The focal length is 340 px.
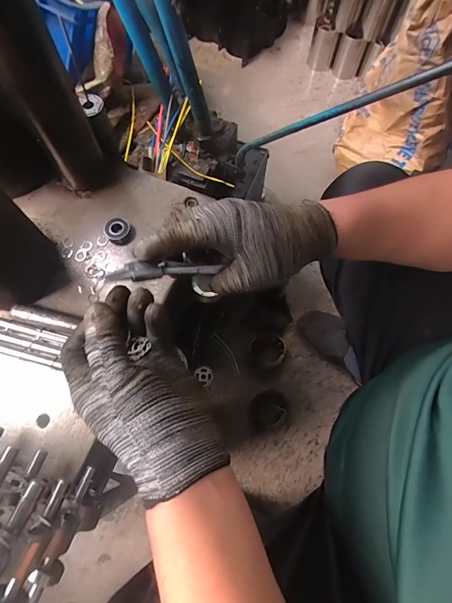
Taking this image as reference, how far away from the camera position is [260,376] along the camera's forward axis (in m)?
0.833

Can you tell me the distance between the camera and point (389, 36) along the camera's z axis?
107.3cm

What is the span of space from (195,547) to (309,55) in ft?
5.025

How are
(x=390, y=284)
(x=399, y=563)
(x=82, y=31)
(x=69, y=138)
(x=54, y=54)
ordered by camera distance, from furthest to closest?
(x=82, y=31) > (x=390, y=284) > (x=69, y=138) > (x=54, y=54) > (x=399, y=563)

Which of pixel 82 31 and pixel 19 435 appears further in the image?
pixel 82 31

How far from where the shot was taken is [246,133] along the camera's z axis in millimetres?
1163

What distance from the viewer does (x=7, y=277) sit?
385mm

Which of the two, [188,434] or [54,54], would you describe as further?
[54,54]

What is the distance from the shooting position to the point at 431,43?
0.614 metres

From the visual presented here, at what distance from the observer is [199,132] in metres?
0.585

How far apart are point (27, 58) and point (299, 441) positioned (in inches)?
31.30

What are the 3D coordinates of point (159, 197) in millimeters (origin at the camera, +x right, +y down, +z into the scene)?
(-93, -145, 480)

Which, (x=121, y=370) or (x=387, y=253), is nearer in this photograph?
(x=121, y=370)

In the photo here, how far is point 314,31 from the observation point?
1209 millimetres

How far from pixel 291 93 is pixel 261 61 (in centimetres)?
18.3

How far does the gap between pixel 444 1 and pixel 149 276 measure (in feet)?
2.288

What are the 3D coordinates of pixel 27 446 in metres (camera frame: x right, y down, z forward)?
(-0.214, 0.156, 0.370)

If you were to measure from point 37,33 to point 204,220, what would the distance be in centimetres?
24.3

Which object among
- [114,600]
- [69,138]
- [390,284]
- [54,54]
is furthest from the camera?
[390,284]

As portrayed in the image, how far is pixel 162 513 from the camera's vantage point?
0.215 m

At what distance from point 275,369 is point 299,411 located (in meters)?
0.111

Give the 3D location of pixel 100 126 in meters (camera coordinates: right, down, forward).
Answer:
(-0.167, -0.233, 0.457)

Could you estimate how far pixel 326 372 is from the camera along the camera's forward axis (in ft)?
2.752
